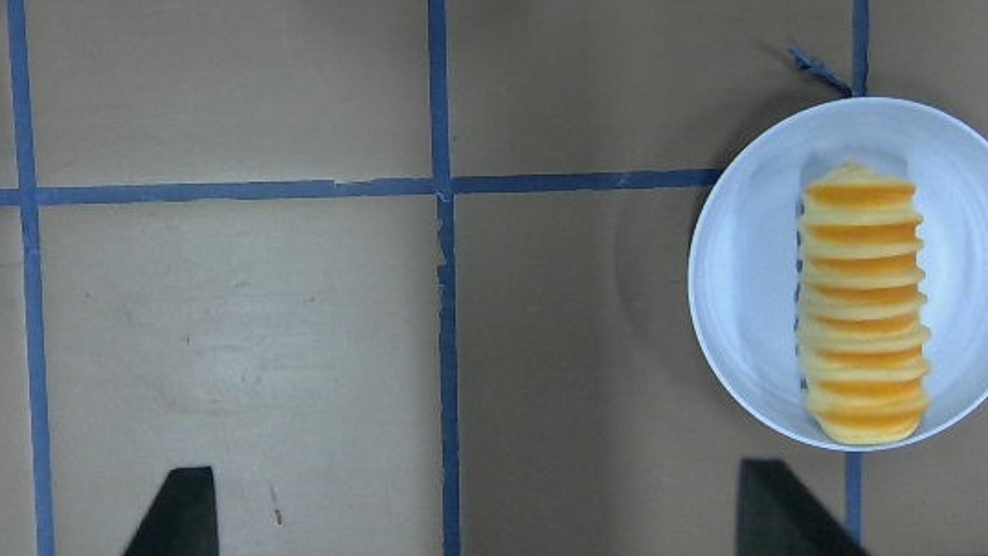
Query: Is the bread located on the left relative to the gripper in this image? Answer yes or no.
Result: no
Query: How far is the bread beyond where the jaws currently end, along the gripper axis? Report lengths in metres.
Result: 0.292 meters
